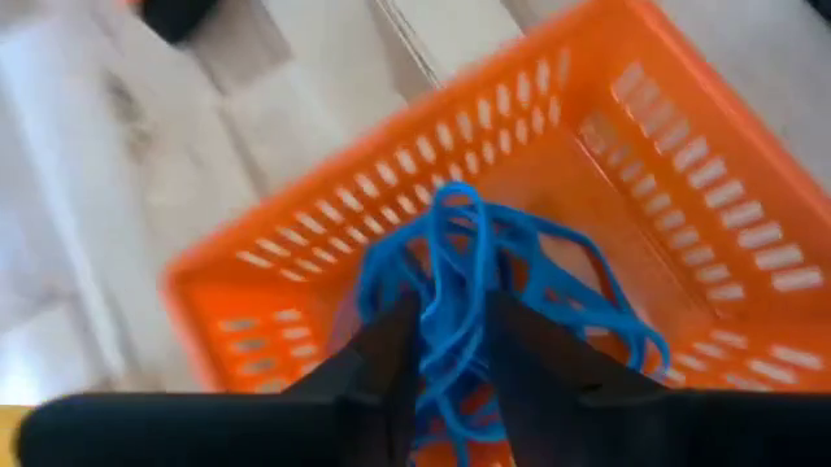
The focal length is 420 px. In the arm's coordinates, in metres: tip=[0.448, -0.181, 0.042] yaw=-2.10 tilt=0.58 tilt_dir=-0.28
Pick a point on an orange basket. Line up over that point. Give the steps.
Orange basket: at (595, 130)
Where the gripper would land: (461, 312)
Offset right in the image ≈ 0.047 m
Offset up in the image ≈ 0.064 m
Image right, in the arm's axes = (cos(yaw), sin(yaw)) = (cos(-2.10), sin(-2.10)) = (-0.505, -0.863)
Image up, in the arm's axes = (-sin(yaw), cos(yaw)) = (0.863, -0.505)
Move = offset right * image right + offset up * image up = 0.047 * (-0.505, -0.863) + 0.064 * (0.863, -0.505) = (0.031, -0.073) m
Target = tip + move = (0.448, -0.181) + (0.031, -0.073) = (0.479, -0.254) m
Distance to move = sqrt(0.031^2 + (-0.073)^2) = 0.079 m
Lined up before the move (within 0.02 m)? 0.079 >= 0.02, so no
